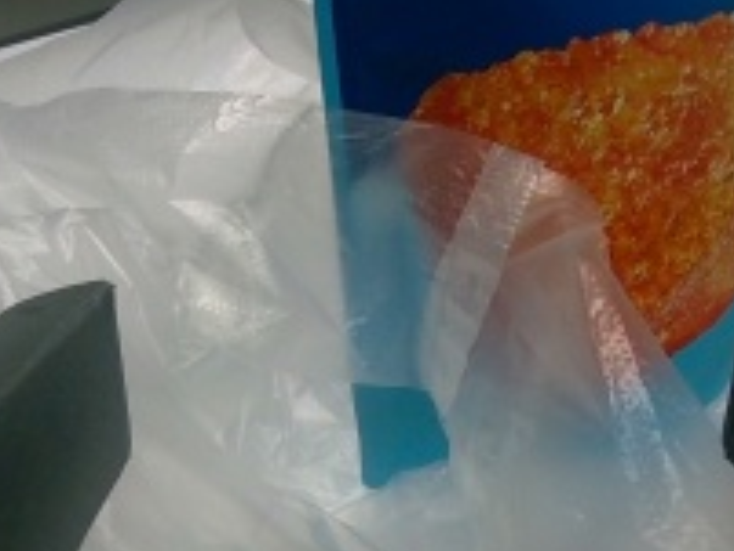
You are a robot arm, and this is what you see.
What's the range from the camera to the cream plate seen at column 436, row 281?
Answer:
cream plate not found
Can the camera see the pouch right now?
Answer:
yes
